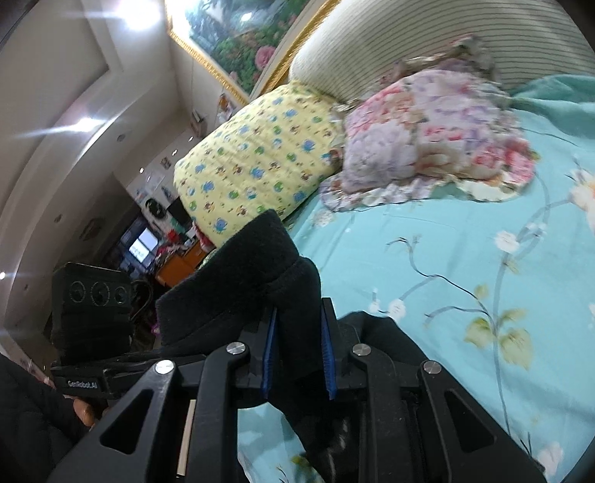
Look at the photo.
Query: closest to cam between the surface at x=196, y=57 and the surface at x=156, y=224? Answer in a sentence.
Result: Looking at the surface at x=196, y=57 and the surface at x=156, y=224, what sits nearer the lens is the surface at x=196, y=57.
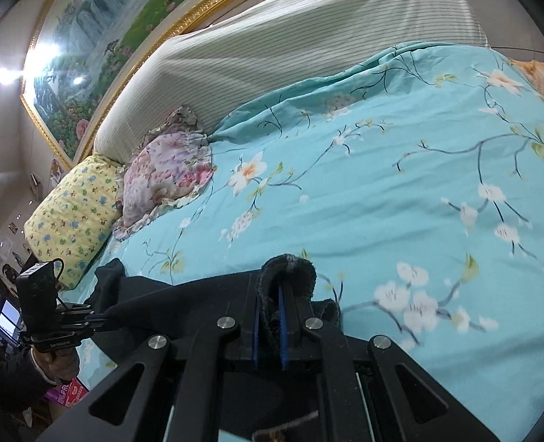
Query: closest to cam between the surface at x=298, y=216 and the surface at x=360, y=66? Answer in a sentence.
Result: Looking at the surface at x=298, y=216 and the surface at x=360, y=66, what sits nearer the lens is the surface at x=298, y=216.
